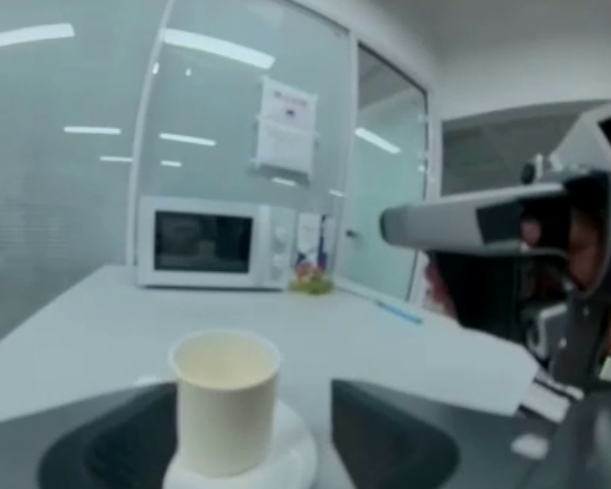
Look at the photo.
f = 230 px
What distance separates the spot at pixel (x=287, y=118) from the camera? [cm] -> 109.1 centimetres.
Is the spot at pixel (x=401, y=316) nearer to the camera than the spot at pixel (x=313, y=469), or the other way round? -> The spot at pixel (x=313, y=469).
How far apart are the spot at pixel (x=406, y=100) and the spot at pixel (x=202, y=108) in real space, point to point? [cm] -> 171.4 centimetres.
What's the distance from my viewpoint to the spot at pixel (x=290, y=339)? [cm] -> 37.9 centimetres.
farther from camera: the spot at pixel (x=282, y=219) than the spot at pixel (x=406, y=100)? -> No.
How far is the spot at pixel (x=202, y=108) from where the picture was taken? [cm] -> 87.4 centimetres.
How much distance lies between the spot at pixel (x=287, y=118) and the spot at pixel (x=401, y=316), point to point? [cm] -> 100.6 centimetres.
